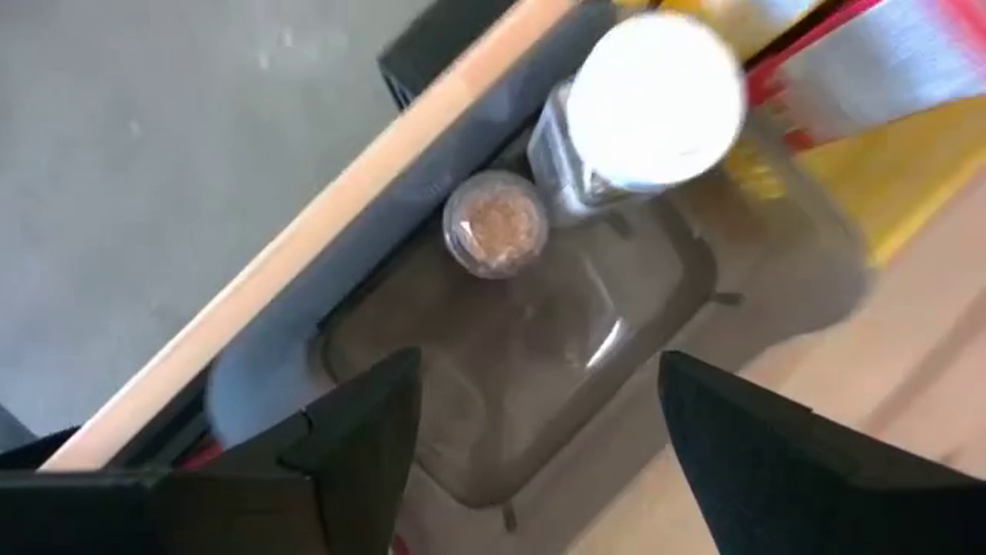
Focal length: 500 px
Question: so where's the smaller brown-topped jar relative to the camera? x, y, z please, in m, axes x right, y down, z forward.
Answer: -0.001, -0.020, 0.177

